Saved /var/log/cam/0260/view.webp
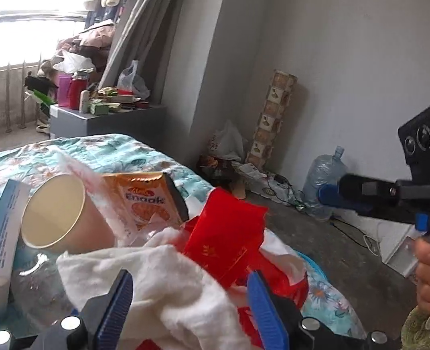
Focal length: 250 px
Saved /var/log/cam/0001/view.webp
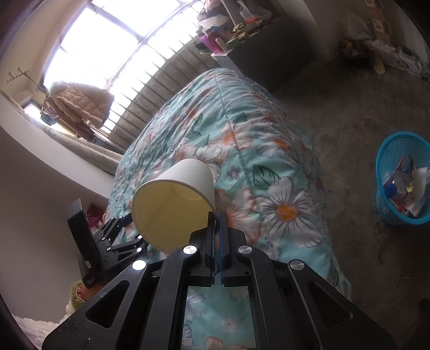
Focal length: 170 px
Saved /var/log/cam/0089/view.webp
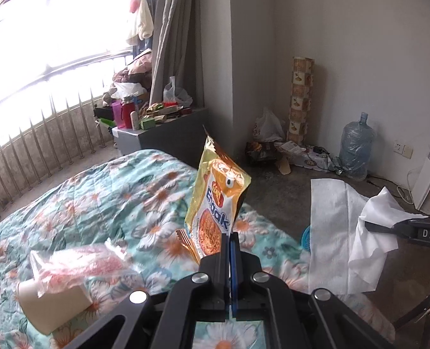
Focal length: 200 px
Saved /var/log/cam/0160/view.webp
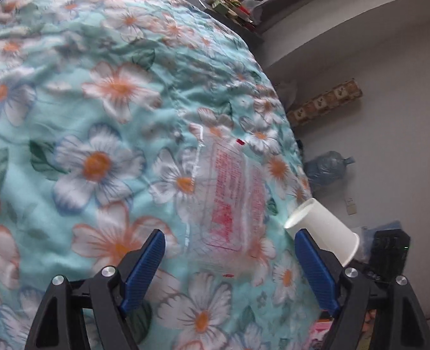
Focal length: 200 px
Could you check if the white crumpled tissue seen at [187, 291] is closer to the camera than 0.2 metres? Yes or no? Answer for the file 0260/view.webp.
yes
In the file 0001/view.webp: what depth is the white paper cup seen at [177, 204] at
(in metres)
0.17 metres
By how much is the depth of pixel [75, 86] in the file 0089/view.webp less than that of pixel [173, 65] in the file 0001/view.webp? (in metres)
0.23 metres
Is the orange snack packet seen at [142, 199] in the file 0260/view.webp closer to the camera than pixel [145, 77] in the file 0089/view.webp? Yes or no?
yes
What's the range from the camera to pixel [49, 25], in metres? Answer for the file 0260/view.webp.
1.48 metres
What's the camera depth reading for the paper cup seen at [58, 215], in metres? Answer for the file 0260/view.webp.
0.18 metres
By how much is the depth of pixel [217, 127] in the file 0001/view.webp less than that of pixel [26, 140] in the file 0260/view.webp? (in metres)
1.27 metres
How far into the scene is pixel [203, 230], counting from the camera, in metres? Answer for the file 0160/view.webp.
0.15 metres
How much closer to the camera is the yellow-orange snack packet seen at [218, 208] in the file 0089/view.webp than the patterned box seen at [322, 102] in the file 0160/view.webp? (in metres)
1.16 metres
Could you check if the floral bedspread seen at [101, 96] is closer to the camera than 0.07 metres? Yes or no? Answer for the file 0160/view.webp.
no
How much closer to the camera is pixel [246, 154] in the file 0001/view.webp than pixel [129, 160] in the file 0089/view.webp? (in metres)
0.25 metres
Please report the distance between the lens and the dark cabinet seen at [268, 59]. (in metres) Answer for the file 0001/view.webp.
0.81 metres
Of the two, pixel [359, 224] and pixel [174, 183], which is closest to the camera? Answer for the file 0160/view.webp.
pixel [174, 183]
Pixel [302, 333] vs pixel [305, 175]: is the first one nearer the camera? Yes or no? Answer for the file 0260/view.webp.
yes
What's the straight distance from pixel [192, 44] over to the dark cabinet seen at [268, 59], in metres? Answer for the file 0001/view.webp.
1.42 metres
